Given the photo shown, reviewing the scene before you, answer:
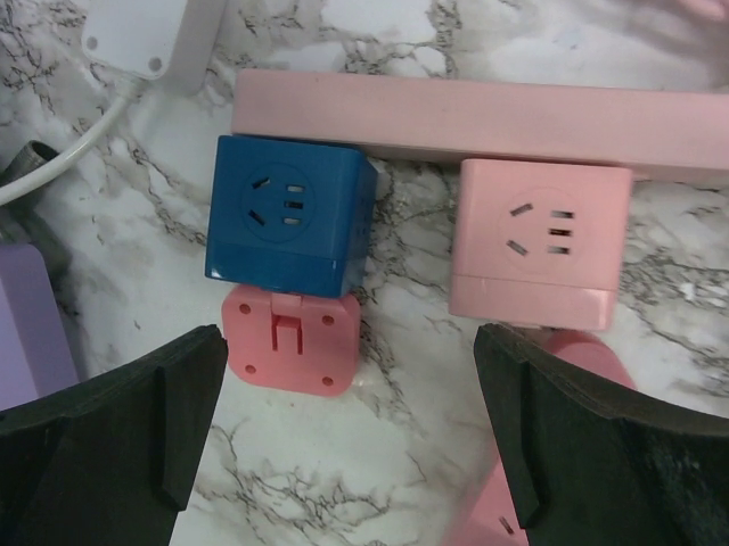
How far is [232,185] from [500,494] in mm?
163

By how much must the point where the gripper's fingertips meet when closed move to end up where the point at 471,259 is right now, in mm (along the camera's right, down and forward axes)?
(44, -25, 15)

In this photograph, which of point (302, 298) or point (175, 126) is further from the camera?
point (175, 126)

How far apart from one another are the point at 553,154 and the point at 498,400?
3.64 inches

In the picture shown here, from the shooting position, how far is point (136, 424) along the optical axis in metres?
0.091

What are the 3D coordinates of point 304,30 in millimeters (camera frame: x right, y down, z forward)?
(-32, -126, 228)

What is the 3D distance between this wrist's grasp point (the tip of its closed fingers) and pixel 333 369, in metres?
0.073

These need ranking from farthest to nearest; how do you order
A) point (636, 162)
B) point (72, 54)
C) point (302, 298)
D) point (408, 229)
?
point (72, 54) → point (408, 229) → point (302, 298) → point (636, 162)

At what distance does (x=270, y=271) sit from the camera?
0.178 metres

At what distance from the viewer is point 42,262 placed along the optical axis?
234 mm

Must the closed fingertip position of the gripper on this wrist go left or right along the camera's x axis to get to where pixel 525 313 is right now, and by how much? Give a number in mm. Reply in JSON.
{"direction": "right", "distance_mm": 63}

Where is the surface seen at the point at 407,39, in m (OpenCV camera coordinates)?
(0.020, -0.117, 0.219)

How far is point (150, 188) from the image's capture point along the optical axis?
25.0 cm

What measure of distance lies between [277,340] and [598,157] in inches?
6.15

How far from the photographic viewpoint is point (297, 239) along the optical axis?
0.574 ft

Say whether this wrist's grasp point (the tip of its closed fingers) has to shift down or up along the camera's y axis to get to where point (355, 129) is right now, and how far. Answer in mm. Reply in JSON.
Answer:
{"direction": "up", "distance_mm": 77}

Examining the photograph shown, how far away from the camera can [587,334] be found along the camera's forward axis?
0.580 feet

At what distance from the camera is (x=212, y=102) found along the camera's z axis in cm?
24.0

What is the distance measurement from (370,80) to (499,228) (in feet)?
0.248

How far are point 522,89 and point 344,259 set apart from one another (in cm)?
9.2

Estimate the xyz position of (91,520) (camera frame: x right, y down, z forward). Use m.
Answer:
(-0.048, 0.043, 0.077)

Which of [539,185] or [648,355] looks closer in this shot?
[539,185]

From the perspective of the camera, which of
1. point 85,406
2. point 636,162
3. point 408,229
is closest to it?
point 85,406

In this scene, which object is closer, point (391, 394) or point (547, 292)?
point (547, 292)

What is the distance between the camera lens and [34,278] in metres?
0.226

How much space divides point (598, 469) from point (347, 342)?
14.3 cm

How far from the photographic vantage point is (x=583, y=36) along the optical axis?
0.674ft
